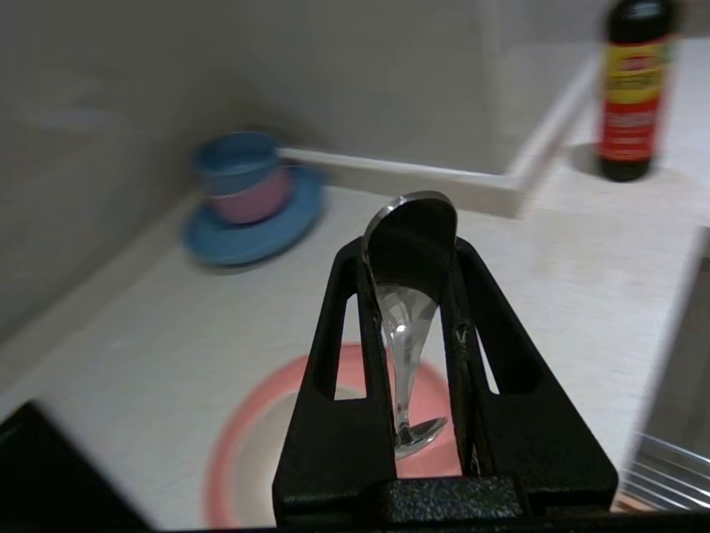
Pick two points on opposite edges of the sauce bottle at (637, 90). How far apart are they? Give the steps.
Physical size ≈ 5.3 cm
Opposite edges: (604, 88), (663, 92)
Apparent size = √((663 − 604)² + (92 − 88)²) = 59 px
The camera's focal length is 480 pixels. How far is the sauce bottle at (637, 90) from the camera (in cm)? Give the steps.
Depth = focal length × physical size ÷ apparent size = 480 × 5.3 ÷ 59 = 43.1 cm
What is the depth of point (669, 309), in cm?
40.2
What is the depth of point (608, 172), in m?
0.540
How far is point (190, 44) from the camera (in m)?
0.657
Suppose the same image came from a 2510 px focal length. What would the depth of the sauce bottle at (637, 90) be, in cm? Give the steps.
Depth = focal length × physical size ÷ apparent size = 2510 × 5.3 ÷ 59 = 225.5 cm
